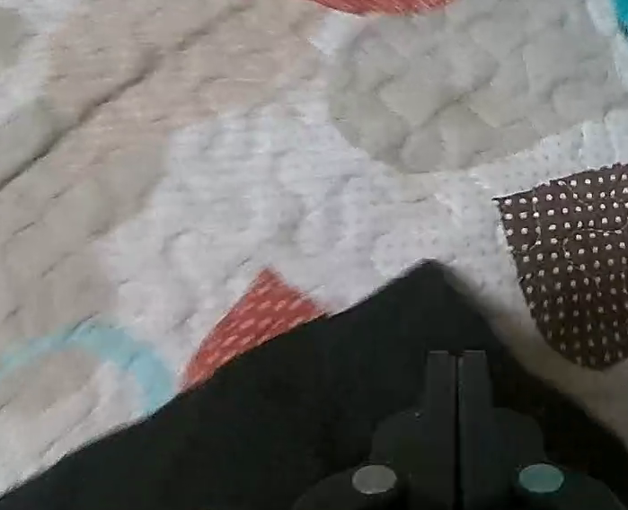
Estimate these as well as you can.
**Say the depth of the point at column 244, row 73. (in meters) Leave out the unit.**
0.204

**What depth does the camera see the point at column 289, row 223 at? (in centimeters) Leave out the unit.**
18.9

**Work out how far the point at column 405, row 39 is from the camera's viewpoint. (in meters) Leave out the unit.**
0.205

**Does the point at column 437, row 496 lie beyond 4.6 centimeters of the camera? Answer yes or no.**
Yes

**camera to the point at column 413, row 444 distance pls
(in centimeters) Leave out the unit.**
9.0

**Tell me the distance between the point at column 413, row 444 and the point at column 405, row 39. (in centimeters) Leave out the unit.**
16.5

